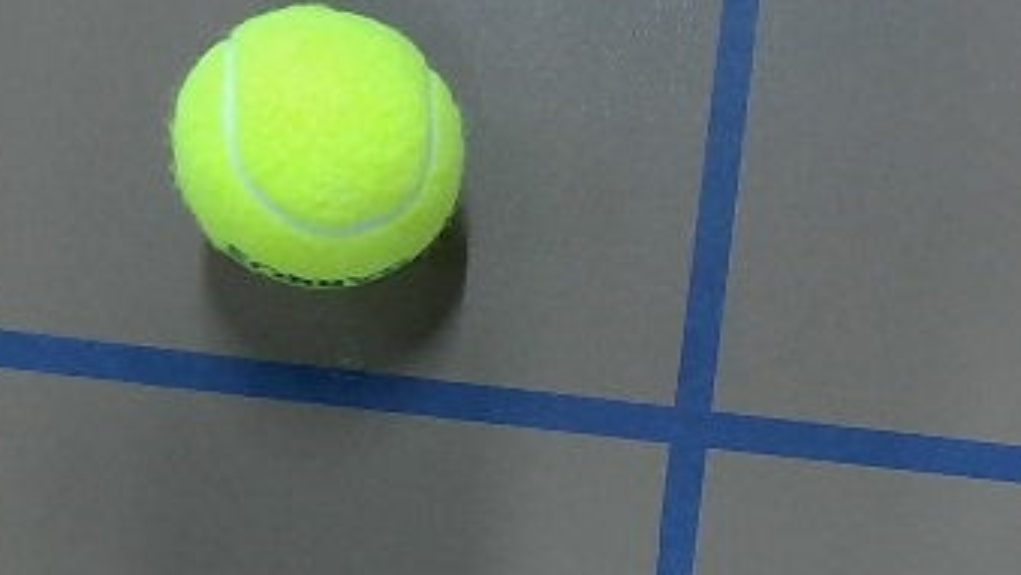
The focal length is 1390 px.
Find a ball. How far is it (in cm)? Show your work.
Position in the image: (320, 127)
Endpoints: (173, 144), (462, 144)
Size in the image = 462 − 173 = 289 px
Actual size ≈ 6.6 cm
Distance = focal length × actual size / size in the image = 1390 × 6.6 / 289 = 31.7 cm
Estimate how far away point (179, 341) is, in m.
0.371
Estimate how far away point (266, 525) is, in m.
0.368
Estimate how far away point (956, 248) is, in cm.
38.2
